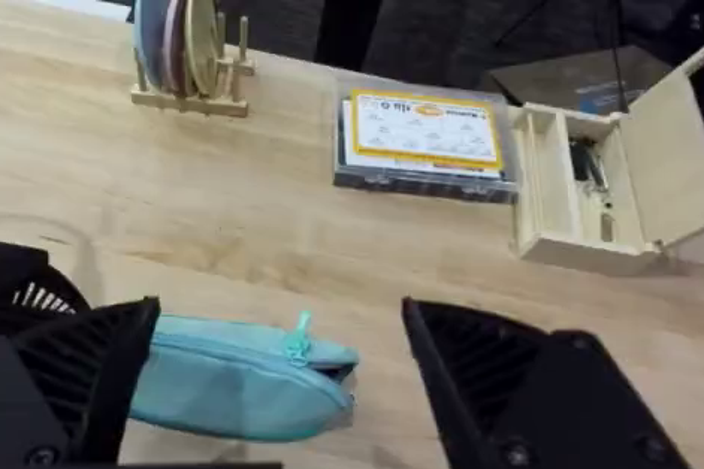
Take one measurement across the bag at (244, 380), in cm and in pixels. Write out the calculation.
Physical span ≈ 8.7 cm
Edge pixels: (244, 323), (244, 438)
Span in pixels = 438 − 323 = 115 px
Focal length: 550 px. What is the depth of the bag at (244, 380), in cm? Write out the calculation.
Depth = focal length × physical span ÷ span in pixels = 550 × 8.7 ÷ 115 = 41.6 cm
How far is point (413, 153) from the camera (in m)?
0.564
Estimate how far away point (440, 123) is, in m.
0.589
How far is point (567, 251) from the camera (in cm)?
53.6
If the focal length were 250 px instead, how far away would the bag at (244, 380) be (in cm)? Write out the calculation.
Depth = focal length × physical span ÷ span in pixels = 250 × 8.7 ÷ 115 = 18.9 cm
